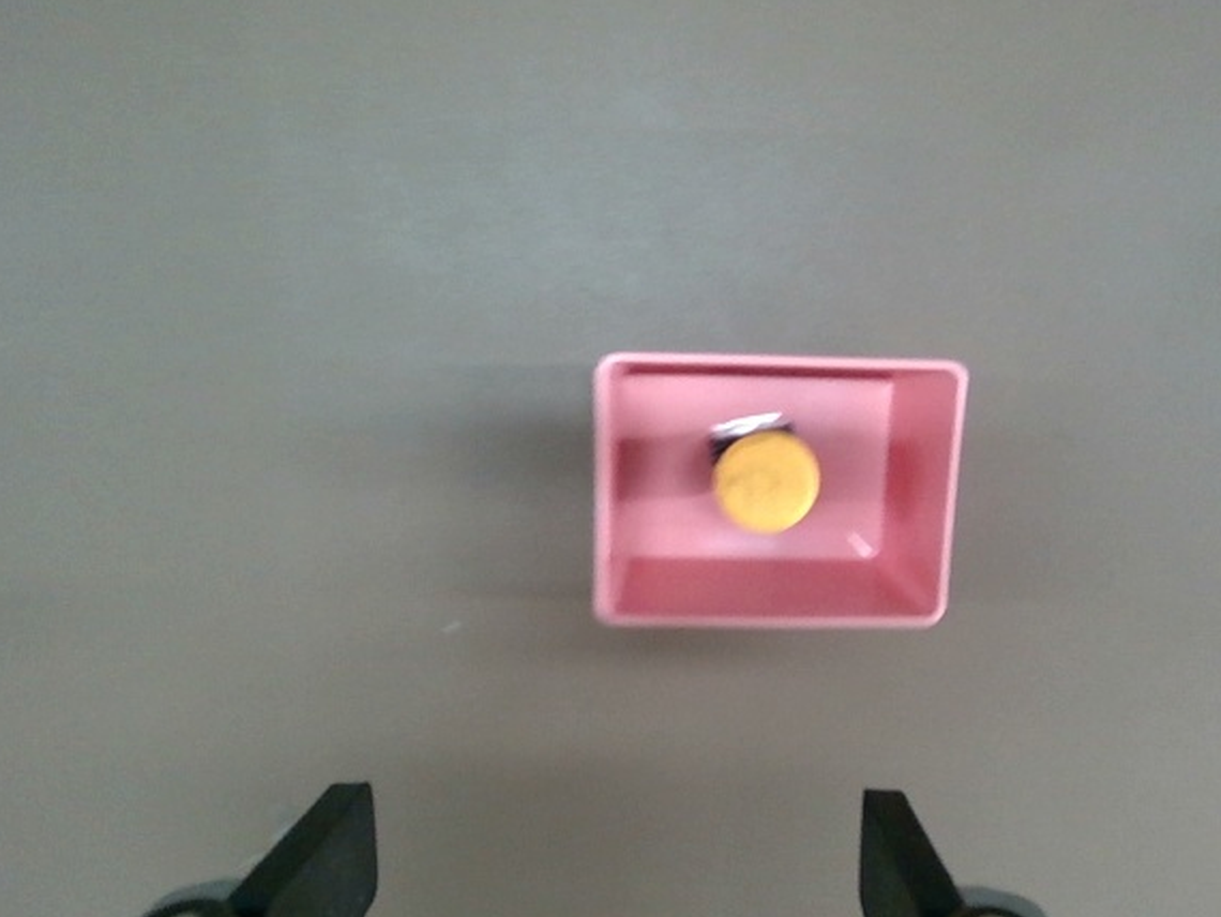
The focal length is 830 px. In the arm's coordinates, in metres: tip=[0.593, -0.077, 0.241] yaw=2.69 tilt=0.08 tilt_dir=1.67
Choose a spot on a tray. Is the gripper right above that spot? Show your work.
Tray: at (635, 594)
Spot straight below the gripper: (631, 541)
Offset right in the image ≈ 0.001 m
Offset up in the image ≈ -0.015 m
Image right, in the arm's axes = (cos(yaw), sin(yaw)) = (cos(2.69), sin(2.69)) = (-0.900, 0.436)
Image up, in the arm's axes = (-sin(yaw), cos(yaw)) = (-0.436, -0.900)
Move = offset right · image right + offset up · image up = 0.001 · (-0.900, 0.436) + (-0.015) · (-0.436, -0.900) = (0.006, 0.014) m
Target = tip + move = (0.593, -0.077) + (0.006, 0.014) = (0.599, -0.063) m
Distance to move = √(0.006² + 0.014²) = 0.015 m
Lined up (within 0.02 m)? 0.015 < 0.02, so yes
